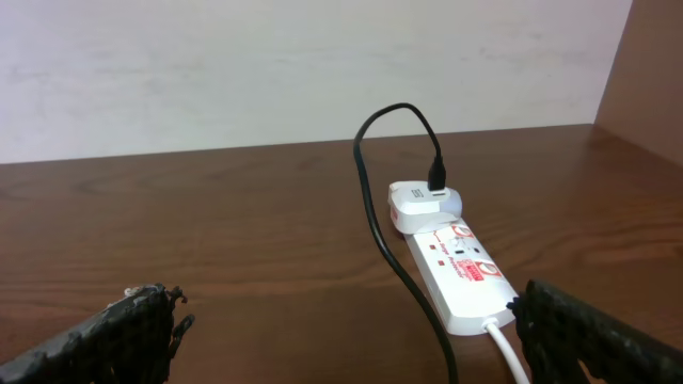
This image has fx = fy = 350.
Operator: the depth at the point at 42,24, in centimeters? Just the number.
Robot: 49.0
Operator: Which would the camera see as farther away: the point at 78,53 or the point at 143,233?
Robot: point at 78,53
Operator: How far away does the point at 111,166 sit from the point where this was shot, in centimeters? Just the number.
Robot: 58.4
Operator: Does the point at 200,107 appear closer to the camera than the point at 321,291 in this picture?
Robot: No
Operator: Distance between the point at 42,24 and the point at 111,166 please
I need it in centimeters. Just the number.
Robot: 22.2
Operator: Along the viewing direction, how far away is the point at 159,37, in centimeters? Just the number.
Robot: 51.4
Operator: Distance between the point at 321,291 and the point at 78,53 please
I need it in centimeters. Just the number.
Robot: 51.4
